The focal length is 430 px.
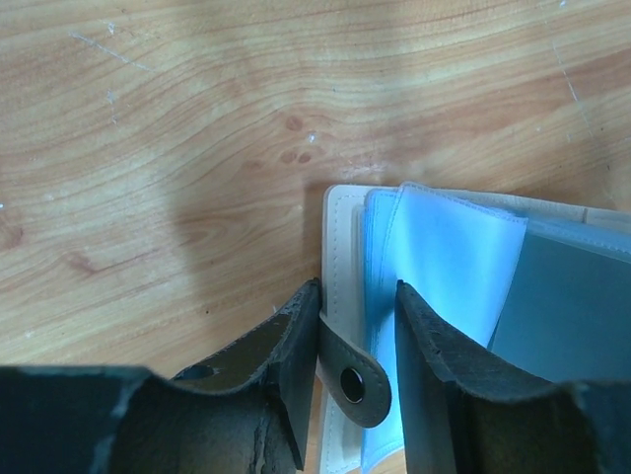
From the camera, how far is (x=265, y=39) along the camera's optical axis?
0.132 metres

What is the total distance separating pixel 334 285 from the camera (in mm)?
144

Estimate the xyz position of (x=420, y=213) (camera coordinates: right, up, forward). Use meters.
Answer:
(0.036, 0.008, 0.144)

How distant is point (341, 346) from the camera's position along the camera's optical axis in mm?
125

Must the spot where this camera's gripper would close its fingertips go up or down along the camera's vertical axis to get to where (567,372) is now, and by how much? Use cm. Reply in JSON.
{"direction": "down", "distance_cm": 2.6}

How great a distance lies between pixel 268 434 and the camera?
0.067 metres

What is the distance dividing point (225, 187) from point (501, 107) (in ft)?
0.336

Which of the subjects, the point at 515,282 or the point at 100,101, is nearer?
the point at 100,101

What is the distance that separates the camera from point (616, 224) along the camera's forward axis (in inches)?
6.72

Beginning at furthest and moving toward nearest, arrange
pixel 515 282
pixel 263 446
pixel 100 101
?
pixel 515 282, pixel 100 101, pixel 263 446

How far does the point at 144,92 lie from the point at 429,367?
0.361 ft

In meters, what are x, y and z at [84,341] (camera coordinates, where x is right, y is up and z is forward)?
(-0.073, -0.033, 0.143)

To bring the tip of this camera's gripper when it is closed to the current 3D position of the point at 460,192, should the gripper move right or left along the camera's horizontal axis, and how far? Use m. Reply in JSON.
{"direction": "right", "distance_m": 0.039}

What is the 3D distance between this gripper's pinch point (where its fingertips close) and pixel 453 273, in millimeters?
35

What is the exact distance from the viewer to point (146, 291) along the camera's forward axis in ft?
0.470

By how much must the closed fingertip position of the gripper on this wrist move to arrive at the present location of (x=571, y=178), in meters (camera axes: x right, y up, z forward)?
(0.089, 0.043, 0.014)

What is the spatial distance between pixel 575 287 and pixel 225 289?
4.56 inches

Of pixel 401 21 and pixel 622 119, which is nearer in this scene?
pixel 401 21

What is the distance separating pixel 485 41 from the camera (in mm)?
144

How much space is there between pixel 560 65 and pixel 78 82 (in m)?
0.161

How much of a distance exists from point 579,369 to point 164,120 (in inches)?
5.98

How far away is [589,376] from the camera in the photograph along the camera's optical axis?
12.6 centimetres

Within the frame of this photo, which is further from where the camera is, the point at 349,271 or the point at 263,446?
the point at 349,271

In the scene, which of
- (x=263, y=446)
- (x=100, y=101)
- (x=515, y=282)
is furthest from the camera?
(x=515, y=282)

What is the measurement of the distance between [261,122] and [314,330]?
0.066 metres

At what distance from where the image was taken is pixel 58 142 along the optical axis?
0.423 ft

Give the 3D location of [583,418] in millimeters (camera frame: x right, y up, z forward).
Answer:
(21, -14, 31)
